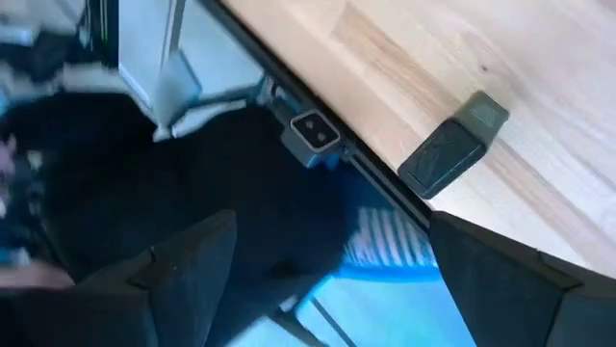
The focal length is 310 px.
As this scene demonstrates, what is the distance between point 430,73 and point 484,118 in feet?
0.243

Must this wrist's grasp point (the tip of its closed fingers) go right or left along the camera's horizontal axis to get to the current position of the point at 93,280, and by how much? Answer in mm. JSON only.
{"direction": "left", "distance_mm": 52}

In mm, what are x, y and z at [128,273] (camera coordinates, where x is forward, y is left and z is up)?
(63, 36, -21)

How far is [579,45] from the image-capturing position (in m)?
0.197

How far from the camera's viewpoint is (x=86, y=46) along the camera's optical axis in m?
0.556

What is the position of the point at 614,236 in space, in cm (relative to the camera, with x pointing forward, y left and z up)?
(22.6, -22.5, -4.8)

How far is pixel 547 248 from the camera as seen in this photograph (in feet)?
0.846

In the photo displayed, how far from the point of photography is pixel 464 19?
23.0cm

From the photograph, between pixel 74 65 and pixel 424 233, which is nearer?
pixel 424 233

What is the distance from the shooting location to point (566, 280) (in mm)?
61

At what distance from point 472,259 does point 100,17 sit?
68.2 centimetres

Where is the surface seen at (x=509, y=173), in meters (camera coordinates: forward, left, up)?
(0.253, -0.166, -0.002)

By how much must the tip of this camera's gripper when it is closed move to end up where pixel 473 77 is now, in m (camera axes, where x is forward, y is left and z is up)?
(0.132, -0.119, 0.091)

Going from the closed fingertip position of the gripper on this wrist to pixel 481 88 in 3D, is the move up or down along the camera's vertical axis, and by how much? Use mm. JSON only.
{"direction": "up", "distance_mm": 83}

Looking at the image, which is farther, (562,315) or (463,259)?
(463,259)

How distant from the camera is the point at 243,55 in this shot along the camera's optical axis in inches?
15.11

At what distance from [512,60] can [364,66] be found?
120 millimetres

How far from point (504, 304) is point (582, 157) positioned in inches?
8.38

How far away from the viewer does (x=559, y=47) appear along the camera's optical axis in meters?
0.204

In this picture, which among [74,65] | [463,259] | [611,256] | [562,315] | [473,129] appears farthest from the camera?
[74,65]

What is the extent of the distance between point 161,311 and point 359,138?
0.293 meters

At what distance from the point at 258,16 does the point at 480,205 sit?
30.2cm

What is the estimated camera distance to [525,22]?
209 mm

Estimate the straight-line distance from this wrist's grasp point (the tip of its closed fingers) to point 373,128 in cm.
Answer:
22.3

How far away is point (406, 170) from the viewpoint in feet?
0.710

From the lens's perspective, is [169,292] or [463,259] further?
[463,259]

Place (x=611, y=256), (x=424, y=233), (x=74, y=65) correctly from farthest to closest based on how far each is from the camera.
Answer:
(x=74, y=65) > (x=424, y=233) > (x=611, y=256)
